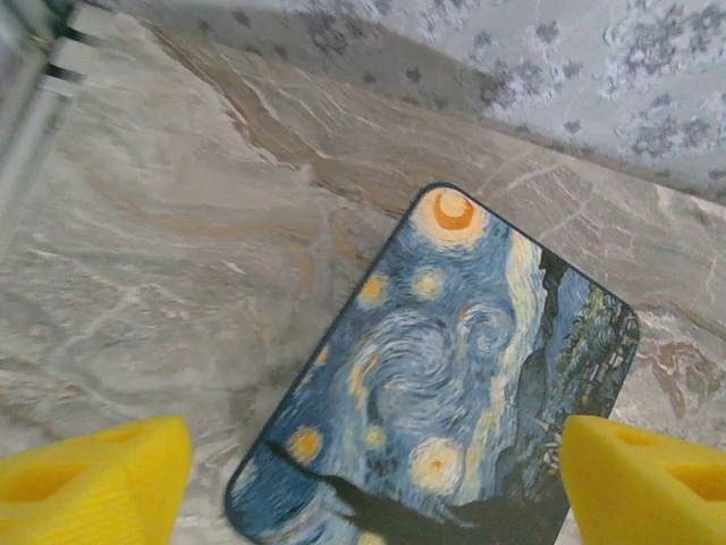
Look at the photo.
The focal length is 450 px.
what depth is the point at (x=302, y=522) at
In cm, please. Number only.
17.1

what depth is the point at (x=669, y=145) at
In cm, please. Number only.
30.1

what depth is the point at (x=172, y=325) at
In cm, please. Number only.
25.0

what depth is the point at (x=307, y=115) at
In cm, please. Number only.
29.2

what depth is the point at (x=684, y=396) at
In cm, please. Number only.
29.3

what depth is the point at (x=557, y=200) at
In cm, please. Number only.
30.9

